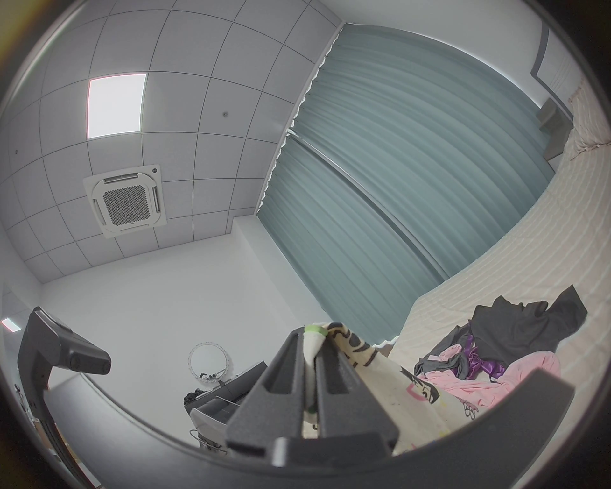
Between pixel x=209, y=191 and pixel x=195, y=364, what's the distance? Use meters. about 2.24 m
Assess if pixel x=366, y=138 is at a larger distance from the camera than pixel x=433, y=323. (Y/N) Y
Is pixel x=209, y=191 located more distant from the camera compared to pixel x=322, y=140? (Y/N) Y
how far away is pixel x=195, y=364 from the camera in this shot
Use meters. about 1.45 m
